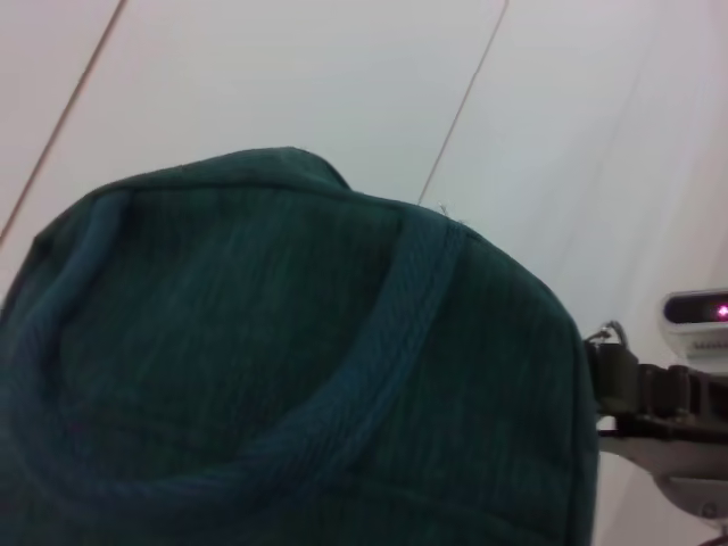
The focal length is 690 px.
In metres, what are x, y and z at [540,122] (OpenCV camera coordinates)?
(0.244, -0.205, 0.924)

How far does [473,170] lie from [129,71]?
45.8cm

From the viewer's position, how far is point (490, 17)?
2.579 feet

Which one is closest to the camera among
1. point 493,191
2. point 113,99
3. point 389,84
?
point 113,99

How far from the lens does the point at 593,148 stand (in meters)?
1.054

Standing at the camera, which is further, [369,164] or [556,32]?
[556,32]

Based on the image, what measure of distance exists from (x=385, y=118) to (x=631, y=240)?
0.746 metres

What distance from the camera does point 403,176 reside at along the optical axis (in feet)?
2.442

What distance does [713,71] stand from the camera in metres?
1.356

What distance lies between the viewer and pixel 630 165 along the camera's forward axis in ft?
3.859

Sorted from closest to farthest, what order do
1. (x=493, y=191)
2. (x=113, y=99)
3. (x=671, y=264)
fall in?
(x=113, y=99) → (x=493, y=191) → (x=671, y=264)

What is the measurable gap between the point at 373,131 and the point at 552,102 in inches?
13.90

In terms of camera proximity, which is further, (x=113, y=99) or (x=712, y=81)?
(x=712, y=81)

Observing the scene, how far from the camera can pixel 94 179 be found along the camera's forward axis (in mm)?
495

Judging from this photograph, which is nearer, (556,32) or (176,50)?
(176,50)

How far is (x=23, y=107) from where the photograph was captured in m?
0.449

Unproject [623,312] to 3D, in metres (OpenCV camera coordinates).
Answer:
(0.512, 0.069, 1.339)

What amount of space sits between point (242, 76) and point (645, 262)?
1.033m

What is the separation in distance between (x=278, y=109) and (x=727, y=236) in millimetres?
1512

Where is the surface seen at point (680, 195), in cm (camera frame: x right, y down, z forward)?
(64.7, -16.3, 139.9)

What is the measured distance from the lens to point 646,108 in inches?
45.69

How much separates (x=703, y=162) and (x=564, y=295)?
0.574m

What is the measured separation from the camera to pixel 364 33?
25.55 inches
